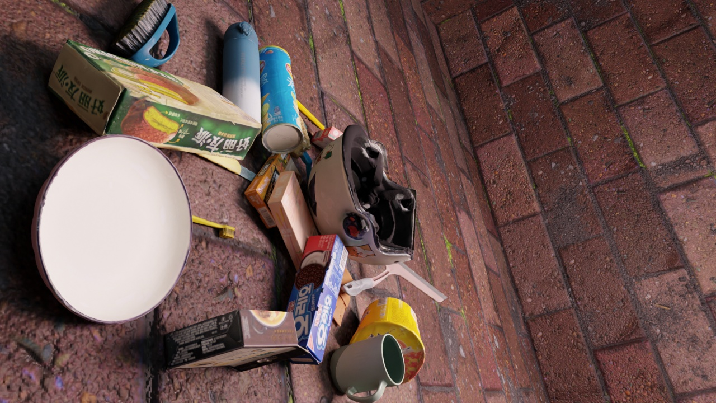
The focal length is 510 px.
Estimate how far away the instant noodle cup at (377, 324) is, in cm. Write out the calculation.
Edge pixels: (363, 312), (424, 357)
Real size parallel to the image plane ≈ 14.3 cm
Apparent size = sqrt((424 - 363)^2 + (357 - 312)^2) = 76 px
Distance from the camera = focal length * real size / apparent size = 510 * 14.3 / 76 = 96.0 cm
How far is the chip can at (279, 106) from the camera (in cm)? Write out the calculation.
Edge pixels: (281, 47), (283, 153)
Real size parallel to the image plane ≈ 18.8 cm
Apparent size = sqrt((283 - 281)^2 + (153 - 47)^2) = 106 px
Distance from the camera = focal length * real size / apparent size = 510 * 18.8 / 106 = 90.5 cm
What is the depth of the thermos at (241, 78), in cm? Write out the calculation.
Edge pixels: (246, 21), (248, 114)
Real size parallel to the image plane ≈ 15.8 cm
Apparent size = sqrt((248 - 246)^2 + (114 - 21)^2) = 93 px
Distance from the camera = focal length * real size / apparent size = 510 * 15.8 / 93 = 86.6 cm
